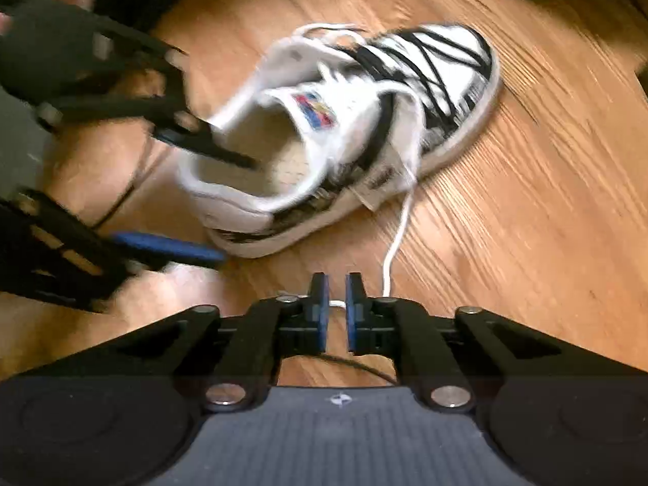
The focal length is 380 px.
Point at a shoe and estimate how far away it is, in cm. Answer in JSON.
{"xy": [343, 129], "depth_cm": 21.6}
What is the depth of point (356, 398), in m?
0.055
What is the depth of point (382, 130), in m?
0.242
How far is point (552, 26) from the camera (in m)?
0.362
